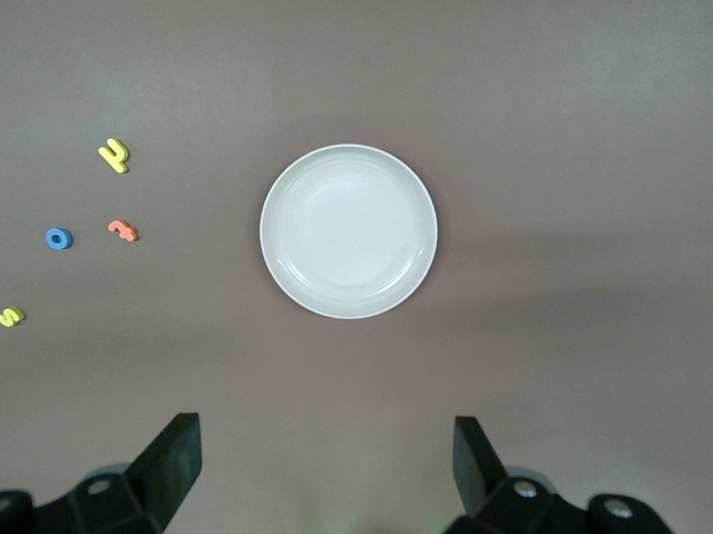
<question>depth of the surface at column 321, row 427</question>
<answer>Roughly 22.6 in</answer>
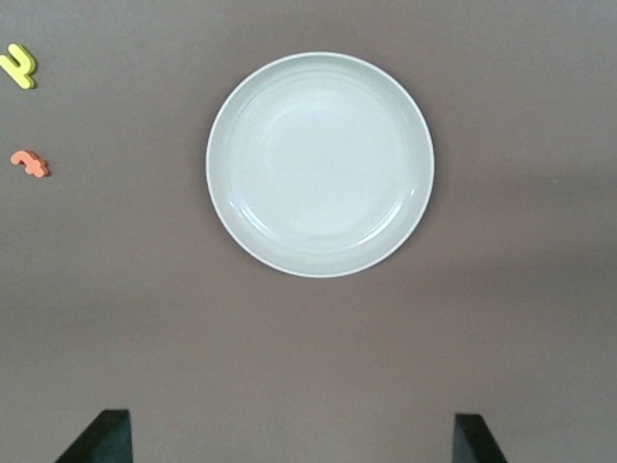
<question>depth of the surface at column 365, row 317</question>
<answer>Roughly 21.2 in</answer>
